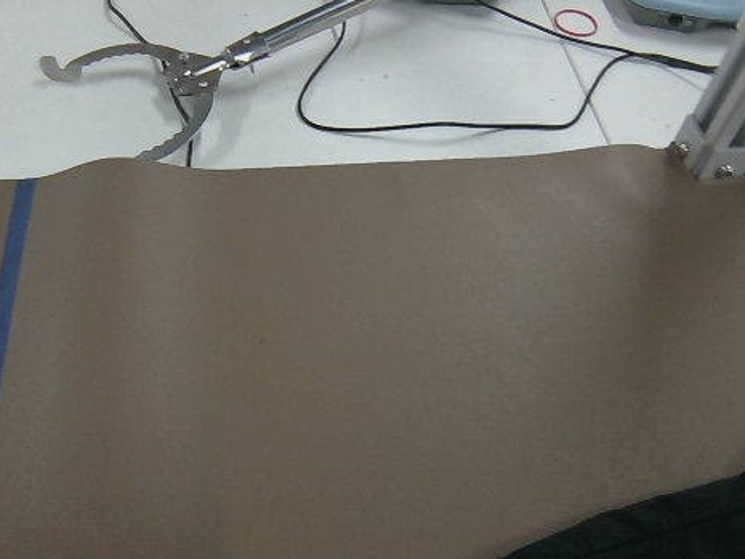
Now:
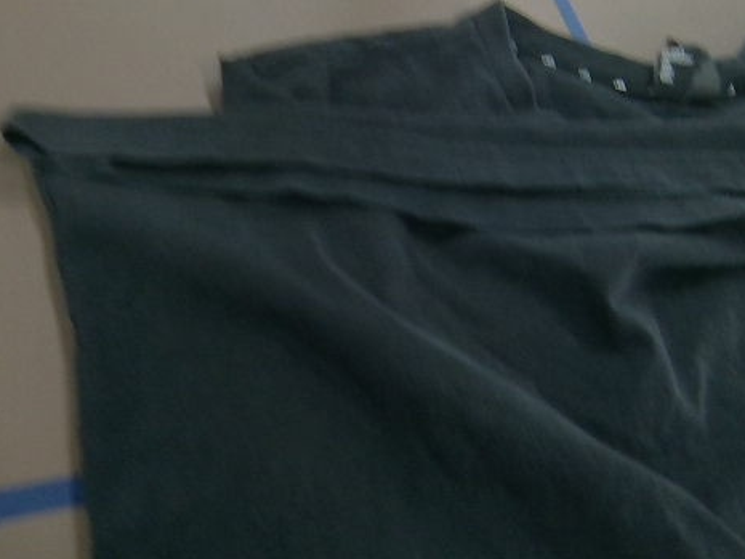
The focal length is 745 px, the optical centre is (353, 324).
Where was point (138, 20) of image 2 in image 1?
[398, 517]
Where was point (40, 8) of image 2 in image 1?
[304, 512]
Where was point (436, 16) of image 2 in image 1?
[722, 473]
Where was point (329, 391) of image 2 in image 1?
out of view
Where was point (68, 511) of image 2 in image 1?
out of view
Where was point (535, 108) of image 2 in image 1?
out of view
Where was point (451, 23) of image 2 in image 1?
[740, 482]
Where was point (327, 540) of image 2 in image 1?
out of view
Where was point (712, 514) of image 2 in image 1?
out of view
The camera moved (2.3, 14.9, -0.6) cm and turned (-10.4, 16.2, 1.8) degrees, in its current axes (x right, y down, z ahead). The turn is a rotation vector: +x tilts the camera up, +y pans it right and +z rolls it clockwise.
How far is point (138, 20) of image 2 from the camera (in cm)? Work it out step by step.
Match in image 1: (398, 517)
Lens distortion: small
With the camera's turn undone = (398, 517) rotated by (10.4, -16.2, -1.8) degrees = (190, 381)
Disparity in y = 381 - 20 = 361 px
Pixels from centre = 381 - 324 = 57 px
Depth = (focal length × move down - pixels from centre × move ahead) / disparity = (745 × 14.9 - 57 × (-0.6)) / 361 = (11100.5 - (-34.2)) / 361 = 11134.7 / 361 = 30.8 cm
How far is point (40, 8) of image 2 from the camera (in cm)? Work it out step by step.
Match in image 1: (304, 512)
Lens distortion: small
With the camera's turn undone = (304, 512) rotated by (10.4, -16.2, -1.8) degrees = (91, 384)
Disparity in y = 384 - 8 = 376 px
Pixels from centre = 384 - 324 = 60 px
Depth = (focal length × move down - pixels from centre × move ahead) / disparity = (745 × 14.9 - 60 × (-0.6)) / 376 = (11100.5 - (-36)) / 376 = 11136.5 / 376 = 29.6 cm
